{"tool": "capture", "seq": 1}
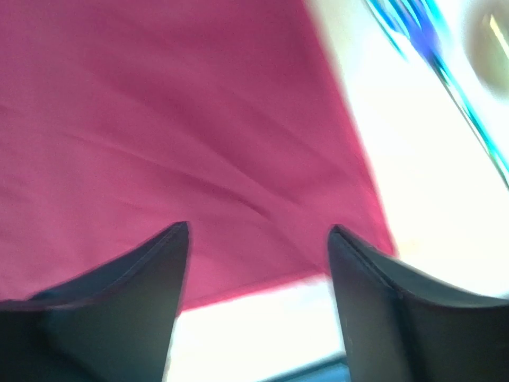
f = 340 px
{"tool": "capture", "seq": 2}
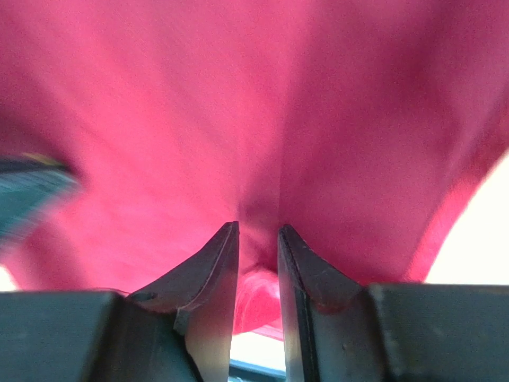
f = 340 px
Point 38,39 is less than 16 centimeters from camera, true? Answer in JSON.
{"result": true}
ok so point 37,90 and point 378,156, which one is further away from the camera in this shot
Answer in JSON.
{"result": "point 37,90"}
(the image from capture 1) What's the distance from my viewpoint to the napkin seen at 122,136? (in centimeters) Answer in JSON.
{"result_cm": 21.7}
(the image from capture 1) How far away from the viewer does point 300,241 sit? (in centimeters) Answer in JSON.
{"result_cm": 23.4}
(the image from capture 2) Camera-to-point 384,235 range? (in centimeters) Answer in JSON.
{"result_cm": 13.7}
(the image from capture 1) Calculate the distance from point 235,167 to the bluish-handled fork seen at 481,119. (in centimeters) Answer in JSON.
{"result_cm": 13.8}
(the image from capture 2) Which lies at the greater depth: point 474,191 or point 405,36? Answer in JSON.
{"result": "point 474,191"}
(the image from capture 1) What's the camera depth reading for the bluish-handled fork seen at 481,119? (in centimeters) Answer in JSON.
{"result_cm": 17.5}
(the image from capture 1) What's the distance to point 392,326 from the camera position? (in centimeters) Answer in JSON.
{"result_cm": 7.6}
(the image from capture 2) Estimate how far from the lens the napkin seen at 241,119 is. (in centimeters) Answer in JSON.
{"result_cm": 11.9}
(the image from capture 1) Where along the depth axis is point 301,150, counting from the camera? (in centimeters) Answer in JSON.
{"result_cm": 20.1}
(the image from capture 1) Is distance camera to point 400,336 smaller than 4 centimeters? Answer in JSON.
{"result": false}
